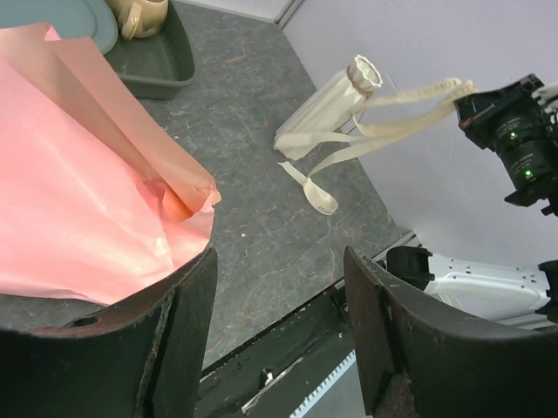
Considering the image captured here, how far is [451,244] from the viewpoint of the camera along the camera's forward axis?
2.841 ft

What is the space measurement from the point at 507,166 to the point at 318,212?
37.6 centimetres

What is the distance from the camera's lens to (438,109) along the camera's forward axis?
53.1 centimetres

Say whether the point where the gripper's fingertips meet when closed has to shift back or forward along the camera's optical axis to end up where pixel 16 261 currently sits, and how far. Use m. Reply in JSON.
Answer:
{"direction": "forward", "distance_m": 0.170}

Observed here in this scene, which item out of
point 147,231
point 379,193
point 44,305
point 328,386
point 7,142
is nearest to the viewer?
point 7,142

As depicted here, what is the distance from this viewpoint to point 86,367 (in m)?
0.051

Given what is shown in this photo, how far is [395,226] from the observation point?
885 mm

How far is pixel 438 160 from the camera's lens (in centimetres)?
83.3

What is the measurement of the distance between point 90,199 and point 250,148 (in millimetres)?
360

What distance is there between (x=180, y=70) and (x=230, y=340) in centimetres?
47.8

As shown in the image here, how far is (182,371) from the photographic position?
0.097 metres

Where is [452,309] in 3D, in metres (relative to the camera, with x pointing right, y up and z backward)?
(0.040, -0.024, -0.081)

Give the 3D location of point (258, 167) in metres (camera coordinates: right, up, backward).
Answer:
(-0.050, 0.085, -0.675)

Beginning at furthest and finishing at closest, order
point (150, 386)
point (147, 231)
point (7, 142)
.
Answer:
1. point (147, 231)
2. point (7, 142)
3. point (150, 386)

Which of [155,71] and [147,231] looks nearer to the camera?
[147,231]

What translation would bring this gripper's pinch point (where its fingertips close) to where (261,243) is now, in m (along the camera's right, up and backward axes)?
(-0.038, -0.038, -0.447)

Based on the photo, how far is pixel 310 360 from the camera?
0.546 metres

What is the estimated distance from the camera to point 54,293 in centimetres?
34.2

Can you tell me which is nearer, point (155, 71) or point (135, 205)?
point (135, 205)

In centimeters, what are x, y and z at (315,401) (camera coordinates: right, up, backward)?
(4.8, -29.2, -52.0)

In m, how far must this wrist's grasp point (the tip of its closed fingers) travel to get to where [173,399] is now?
0.073

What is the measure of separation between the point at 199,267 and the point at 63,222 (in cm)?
31.0

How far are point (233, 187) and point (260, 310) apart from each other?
0.718 ft

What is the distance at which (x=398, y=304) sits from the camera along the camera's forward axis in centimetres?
8.4

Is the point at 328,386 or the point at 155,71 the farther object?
the point at 155,71

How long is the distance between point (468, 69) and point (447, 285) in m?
0.489

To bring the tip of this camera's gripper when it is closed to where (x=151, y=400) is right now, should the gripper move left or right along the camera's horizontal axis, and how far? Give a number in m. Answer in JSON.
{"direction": "left", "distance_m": 0.028}
